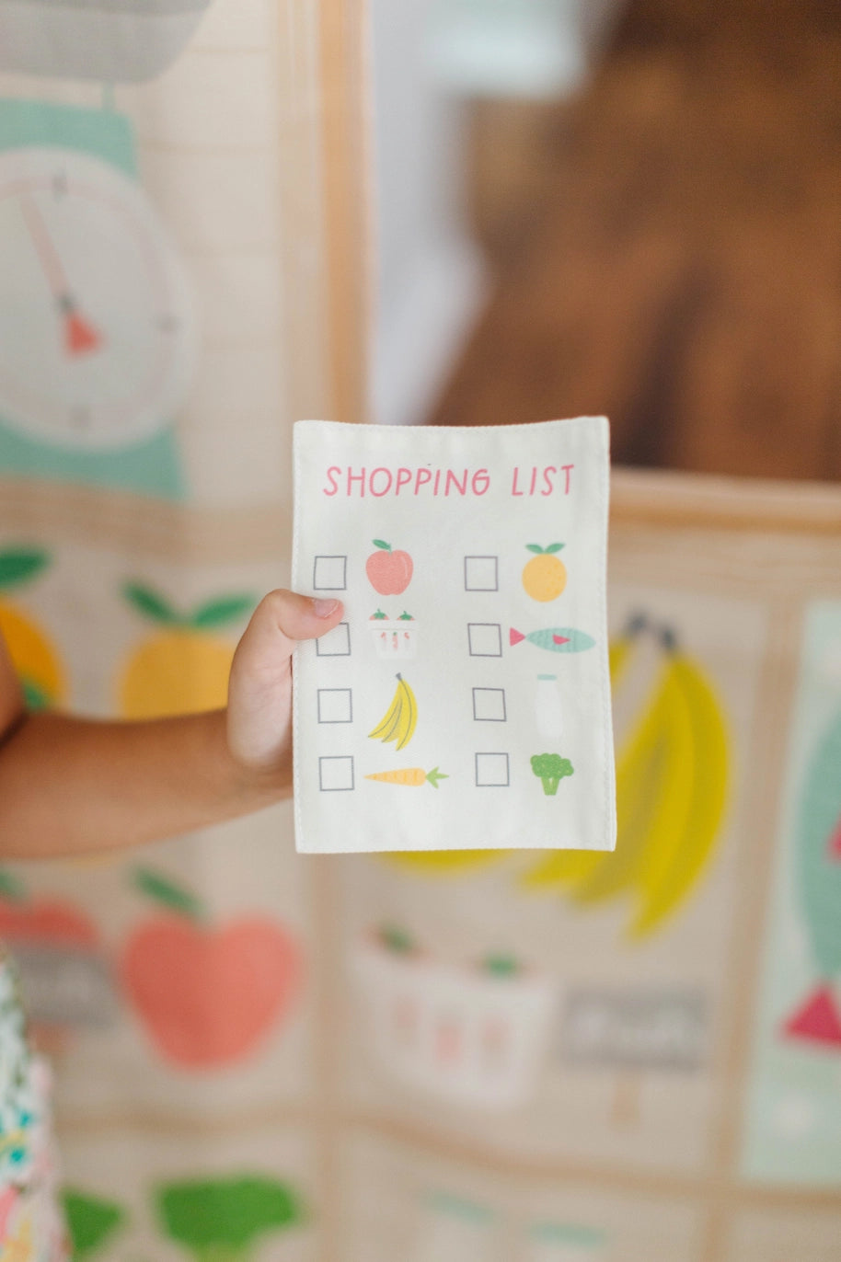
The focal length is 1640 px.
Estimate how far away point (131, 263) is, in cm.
69.0
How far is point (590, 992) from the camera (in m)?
0.825
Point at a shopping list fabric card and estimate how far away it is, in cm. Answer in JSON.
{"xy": [452, 636], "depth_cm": 59.5}
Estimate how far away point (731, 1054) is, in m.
0.821
